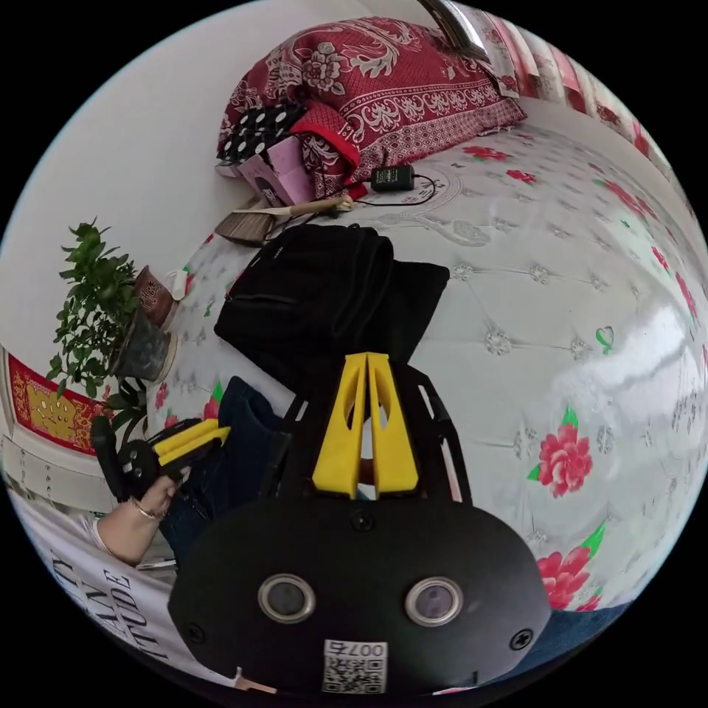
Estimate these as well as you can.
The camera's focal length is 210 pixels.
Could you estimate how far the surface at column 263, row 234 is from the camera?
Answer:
53cm
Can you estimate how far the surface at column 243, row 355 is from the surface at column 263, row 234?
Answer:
40cm
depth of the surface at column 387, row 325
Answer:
28cm
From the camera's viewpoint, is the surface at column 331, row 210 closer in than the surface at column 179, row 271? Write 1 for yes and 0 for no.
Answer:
1
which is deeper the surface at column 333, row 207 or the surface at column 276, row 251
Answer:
the surface at column 333, row 207
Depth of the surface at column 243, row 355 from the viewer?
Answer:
42cm
